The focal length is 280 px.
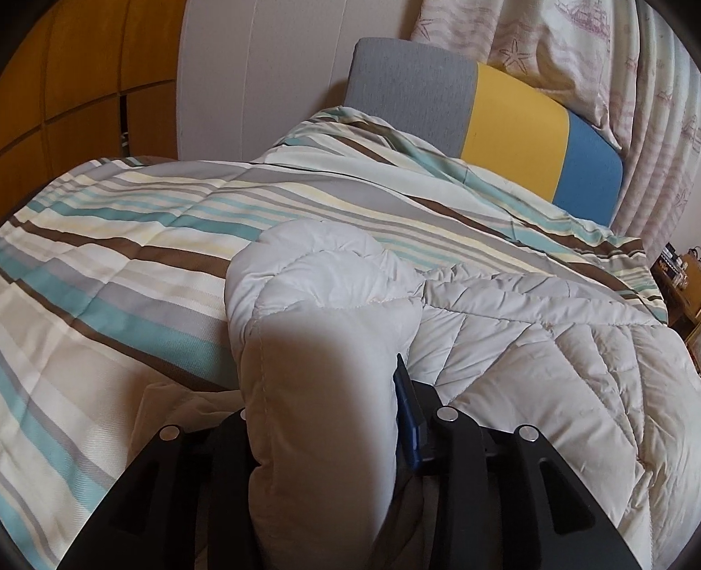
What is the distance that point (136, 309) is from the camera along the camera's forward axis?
0.487ft

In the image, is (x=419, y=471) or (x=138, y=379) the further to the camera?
(x=138, y=379)

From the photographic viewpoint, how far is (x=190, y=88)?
3.123 feet

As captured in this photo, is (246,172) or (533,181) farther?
(533,181)

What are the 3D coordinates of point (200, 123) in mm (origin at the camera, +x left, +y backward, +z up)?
(751, -1077, 821)

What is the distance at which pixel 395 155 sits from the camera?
55.8 cm

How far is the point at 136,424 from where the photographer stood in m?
0.09

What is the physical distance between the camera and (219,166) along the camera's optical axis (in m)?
0.32

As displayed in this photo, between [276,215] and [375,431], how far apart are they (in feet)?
0.73

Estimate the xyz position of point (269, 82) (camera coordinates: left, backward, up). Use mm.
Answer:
(350, -934, 884)

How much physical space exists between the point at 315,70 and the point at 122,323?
3.851 feet

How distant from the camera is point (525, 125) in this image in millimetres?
651

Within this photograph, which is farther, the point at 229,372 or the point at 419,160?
the point at 419,160

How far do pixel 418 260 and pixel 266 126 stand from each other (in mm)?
1166

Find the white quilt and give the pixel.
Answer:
(551, 354)

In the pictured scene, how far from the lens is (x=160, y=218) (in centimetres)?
22.3

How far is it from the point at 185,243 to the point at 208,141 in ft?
4.27

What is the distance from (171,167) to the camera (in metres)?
0.31
